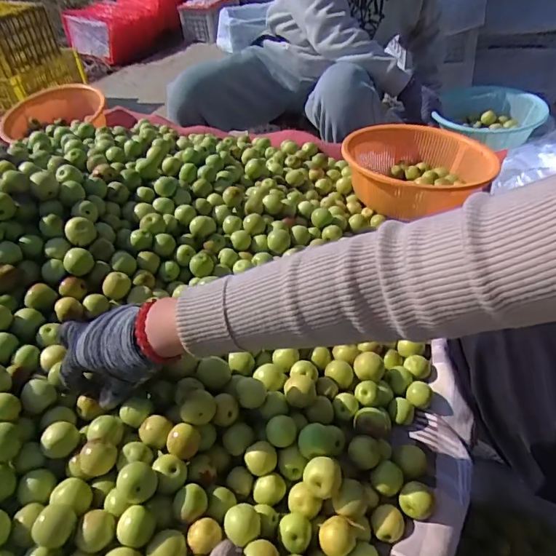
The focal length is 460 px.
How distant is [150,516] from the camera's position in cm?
39.6

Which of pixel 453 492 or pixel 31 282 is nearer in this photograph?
pixel 453 492

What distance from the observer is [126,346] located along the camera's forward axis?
1.325ft

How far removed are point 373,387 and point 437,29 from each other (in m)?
1.302

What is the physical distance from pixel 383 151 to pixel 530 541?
0.714m

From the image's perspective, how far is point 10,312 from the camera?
528mm

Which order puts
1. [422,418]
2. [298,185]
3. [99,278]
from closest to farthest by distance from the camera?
1. [422,418]
2. [99,278]
3. [298,185]

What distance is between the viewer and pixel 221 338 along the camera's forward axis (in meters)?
0.371

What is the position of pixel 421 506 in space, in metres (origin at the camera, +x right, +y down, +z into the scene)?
(0.139, 0.220, 0.442)

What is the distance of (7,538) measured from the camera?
1.243ft

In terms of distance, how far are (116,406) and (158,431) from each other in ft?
0.198

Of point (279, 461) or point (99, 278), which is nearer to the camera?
point (279, 461)

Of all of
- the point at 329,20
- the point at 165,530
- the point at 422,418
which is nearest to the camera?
the point at 165,530

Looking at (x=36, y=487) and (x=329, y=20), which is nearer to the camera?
(x=36, y=487)

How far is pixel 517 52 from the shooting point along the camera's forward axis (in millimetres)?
1822

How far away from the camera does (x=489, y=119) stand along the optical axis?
1.211 meters

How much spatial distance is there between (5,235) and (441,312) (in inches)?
21.21

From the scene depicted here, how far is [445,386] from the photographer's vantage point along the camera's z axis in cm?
55.3

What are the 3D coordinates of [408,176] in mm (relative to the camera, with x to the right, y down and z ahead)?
(251, -195, 881)

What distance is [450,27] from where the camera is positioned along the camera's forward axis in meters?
1.467

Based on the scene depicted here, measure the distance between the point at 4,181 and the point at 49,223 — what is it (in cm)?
8.3

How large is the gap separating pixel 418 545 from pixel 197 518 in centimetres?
20.8

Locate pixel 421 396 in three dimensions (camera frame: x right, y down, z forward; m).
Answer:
(0.169, 0.140, 0.537)
